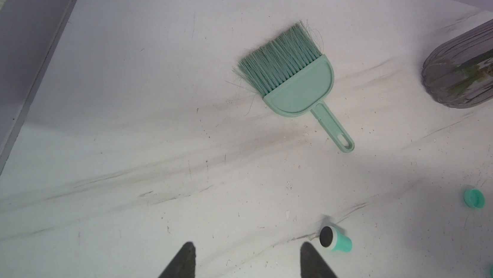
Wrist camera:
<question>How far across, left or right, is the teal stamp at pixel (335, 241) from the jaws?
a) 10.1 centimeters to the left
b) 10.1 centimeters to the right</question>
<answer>b</answer>
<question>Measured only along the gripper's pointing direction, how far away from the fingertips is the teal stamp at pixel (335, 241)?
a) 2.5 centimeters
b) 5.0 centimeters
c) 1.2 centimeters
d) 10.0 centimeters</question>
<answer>d</answer>
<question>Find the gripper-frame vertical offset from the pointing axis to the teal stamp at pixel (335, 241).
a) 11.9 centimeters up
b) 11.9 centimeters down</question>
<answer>b</answer>
